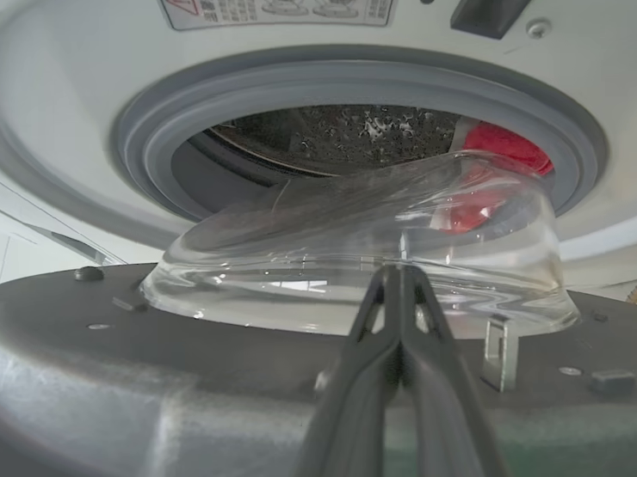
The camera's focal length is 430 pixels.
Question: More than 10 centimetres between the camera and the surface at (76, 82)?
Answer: yep

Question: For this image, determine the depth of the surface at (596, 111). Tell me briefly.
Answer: 16 centimetres, roughly.

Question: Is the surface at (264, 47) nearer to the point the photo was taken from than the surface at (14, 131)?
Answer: yep

